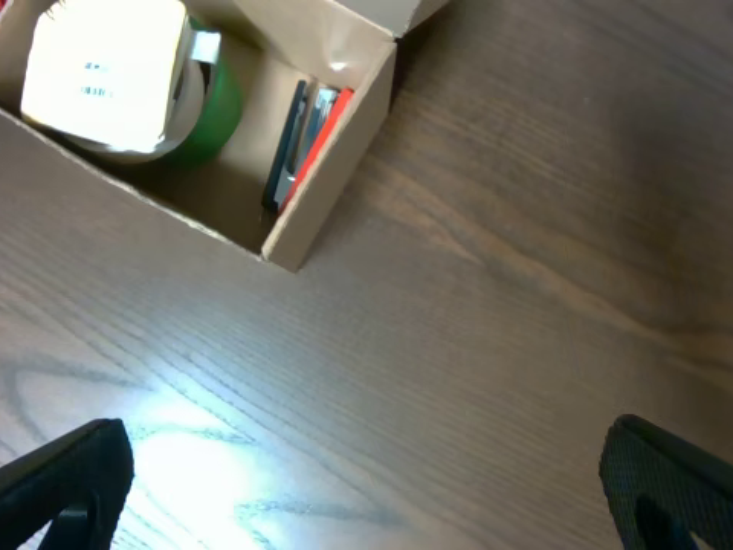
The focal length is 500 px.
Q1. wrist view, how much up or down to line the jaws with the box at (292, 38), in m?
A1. Should be 0.076 m up.

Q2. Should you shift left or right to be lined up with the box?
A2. It's left for the box.

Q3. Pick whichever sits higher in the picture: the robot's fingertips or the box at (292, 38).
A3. The box at (292, 38) is higher in the picture.

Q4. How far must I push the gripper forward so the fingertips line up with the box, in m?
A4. I'd say 0.277 m.

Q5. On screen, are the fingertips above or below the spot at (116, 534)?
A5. The fingertips appear above the spot at (116, 534) in the picture.

